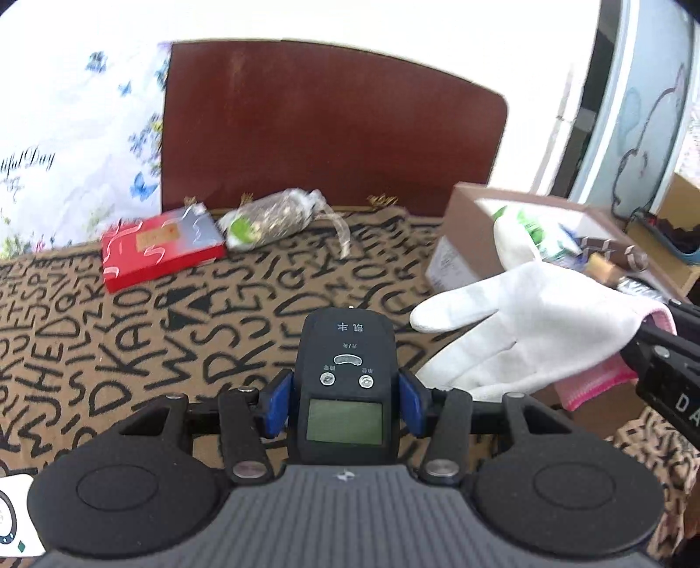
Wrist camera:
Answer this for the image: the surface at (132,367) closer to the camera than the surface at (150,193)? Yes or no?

Yes.

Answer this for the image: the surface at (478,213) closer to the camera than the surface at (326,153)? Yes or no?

Yes.

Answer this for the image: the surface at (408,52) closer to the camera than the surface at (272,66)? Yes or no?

No.

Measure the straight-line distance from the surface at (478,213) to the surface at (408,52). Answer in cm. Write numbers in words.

Twenty-eight centimetres.

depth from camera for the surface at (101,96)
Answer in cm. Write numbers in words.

Twenty-four centimetres.

